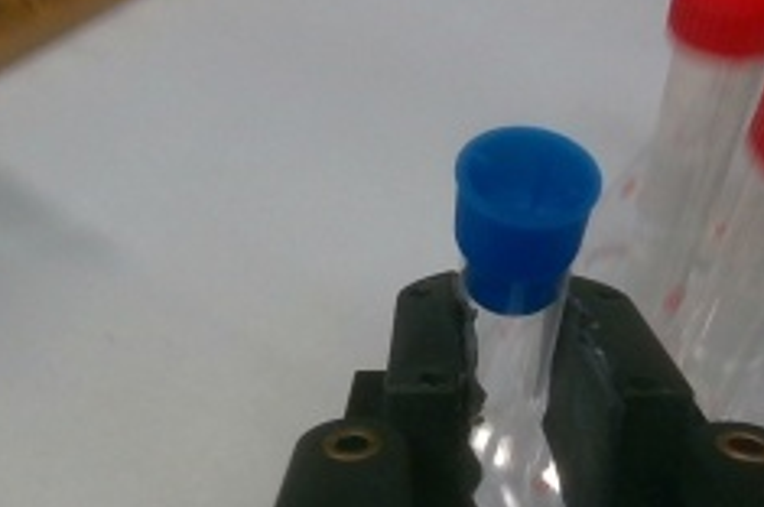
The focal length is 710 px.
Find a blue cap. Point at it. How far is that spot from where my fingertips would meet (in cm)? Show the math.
Where the fingertips would meet: pixel (493, 352), depth ~ 11.2 cm
Blue cap: pixel (528, 173), depth ~ 6.6 cm
Forward = object depth - fingertip depth = 6.6 - 11.2 = -4.6 cm
Right of the fingertips ~ 0.0 cm
Down from the fingertips ~ -2.0 cm
Distance = sqrt(forward**2 + right**2 + down**2) = sqrt((-4.6)**2 + 0.0**2 + (-2.0)**2) = 5.0 cm
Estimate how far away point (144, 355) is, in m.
0.23
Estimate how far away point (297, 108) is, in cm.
31.1
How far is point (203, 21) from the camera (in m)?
0.36
